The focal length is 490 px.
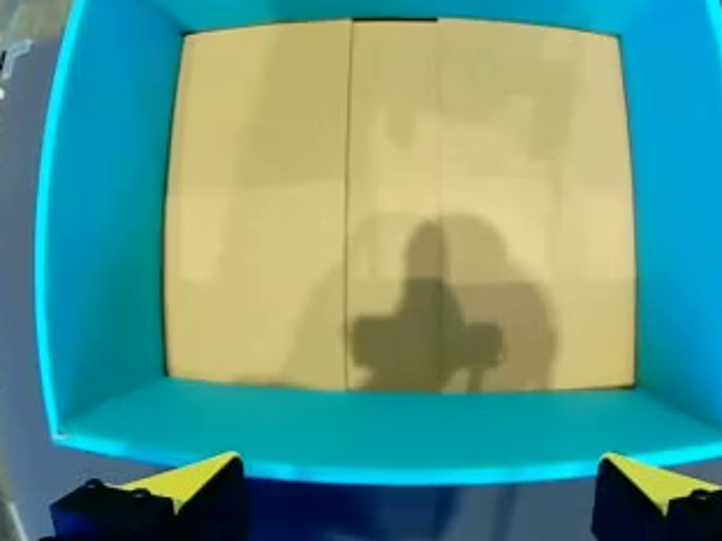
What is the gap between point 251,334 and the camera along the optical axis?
1.150 ft

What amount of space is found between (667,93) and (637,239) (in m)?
0.111

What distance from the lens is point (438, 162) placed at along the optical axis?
33.5 centimetres

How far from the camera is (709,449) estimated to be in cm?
18.2

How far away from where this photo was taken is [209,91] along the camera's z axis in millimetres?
357

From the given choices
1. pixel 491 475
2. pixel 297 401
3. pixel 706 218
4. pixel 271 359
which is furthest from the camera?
pixel 271 359

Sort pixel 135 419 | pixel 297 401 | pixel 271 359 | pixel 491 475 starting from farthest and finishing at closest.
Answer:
pixel 271 359 → pixel 297 401 → pixel 135 419 → pixel 491 475

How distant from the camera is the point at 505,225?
32.9cm

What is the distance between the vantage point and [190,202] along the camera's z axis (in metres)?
0.358

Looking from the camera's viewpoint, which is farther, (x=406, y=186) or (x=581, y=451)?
(x=406, y=186)

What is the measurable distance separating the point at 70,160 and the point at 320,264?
184 mm

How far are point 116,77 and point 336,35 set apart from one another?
0.544ft

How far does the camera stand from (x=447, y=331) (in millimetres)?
333

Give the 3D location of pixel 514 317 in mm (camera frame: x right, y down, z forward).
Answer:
(106, 33, 327)

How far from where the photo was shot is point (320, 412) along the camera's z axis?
0.291 metres

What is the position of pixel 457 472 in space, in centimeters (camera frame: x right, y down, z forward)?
(4.0, 8.9, 19.9)

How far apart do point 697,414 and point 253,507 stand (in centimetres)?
32.9

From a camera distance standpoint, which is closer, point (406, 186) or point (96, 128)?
point (96, 128)

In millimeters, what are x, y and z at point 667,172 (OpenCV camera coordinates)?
(193, -64, 263)

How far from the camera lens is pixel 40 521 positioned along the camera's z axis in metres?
0.390

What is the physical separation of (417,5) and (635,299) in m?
0.269

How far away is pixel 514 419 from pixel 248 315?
0.199 meters
